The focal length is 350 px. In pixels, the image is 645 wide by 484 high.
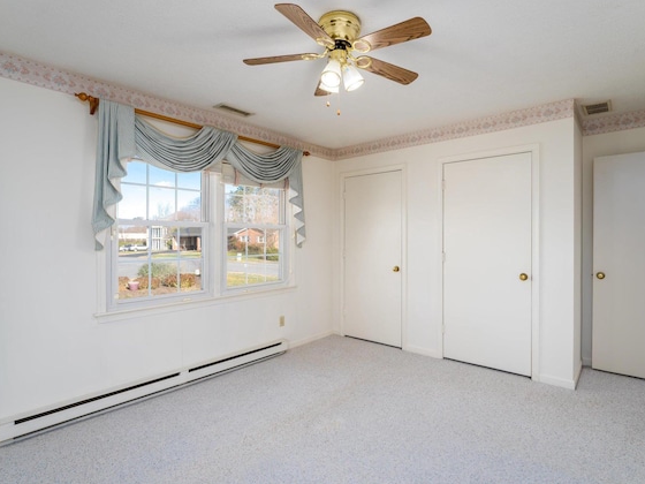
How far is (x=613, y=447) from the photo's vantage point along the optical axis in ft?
6.89

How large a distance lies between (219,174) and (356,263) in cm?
201

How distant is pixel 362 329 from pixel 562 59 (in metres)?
3.31

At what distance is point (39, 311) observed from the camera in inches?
94.5

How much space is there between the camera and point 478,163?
3.43 meters

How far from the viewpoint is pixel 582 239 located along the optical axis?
3454 millimetres

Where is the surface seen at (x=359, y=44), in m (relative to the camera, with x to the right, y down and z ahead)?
(0.19, -0.98, 1.74)

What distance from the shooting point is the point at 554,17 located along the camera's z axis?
181 centimetres

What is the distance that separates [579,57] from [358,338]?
3480 millimetres

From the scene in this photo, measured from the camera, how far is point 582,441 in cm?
217

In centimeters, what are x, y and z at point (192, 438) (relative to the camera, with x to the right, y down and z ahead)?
(-83, 127, 228)

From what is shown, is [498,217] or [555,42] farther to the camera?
[498,217]

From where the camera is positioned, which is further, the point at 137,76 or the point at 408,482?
the point at 137,76

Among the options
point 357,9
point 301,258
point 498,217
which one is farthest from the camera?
point 301,258

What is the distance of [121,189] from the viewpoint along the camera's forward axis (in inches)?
109

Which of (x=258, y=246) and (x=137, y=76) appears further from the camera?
(x=258, y=246)

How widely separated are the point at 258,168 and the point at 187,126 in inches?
30.5

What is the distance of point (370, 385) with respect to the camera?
3054mm

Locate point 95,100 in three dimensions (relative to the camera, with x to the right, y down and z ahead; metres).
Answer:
(-1.63, -1.01, 2.56)

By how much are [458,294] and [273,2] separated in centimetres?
301

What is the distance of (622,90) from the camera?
105 inches

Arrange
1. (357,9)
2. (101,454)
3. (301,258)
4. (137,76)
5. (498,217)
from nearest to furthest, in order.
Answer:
(357,9), (101,454), (137,76), (498,217), (301,258)

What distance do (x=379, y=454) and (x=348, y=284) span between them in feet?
8.35
